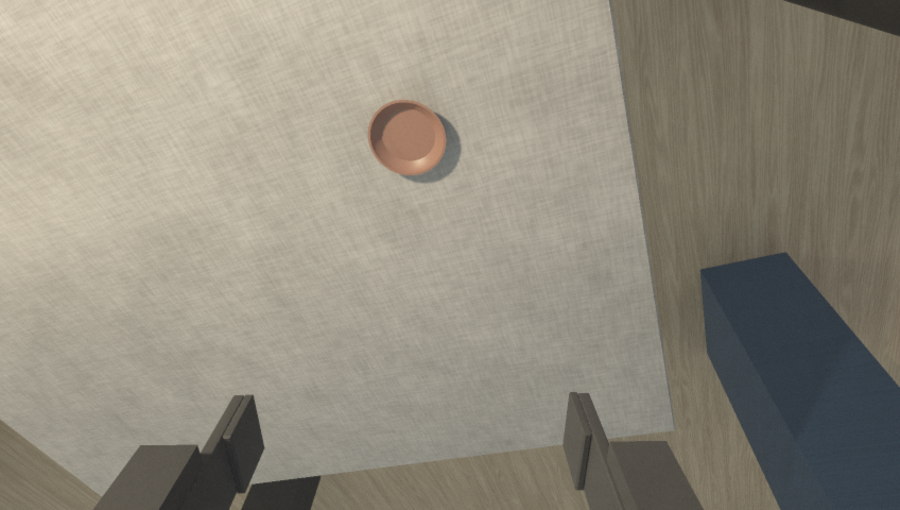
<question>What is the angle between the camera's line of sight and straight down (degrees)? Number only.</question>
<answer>35</answer>
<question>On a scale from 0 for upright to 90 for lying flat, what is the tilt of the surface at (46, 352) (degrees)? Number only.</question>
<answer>90</answer>
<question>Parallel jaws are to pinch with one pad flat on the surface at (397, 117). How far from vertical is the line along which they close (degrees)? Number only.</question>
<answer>1</answer>
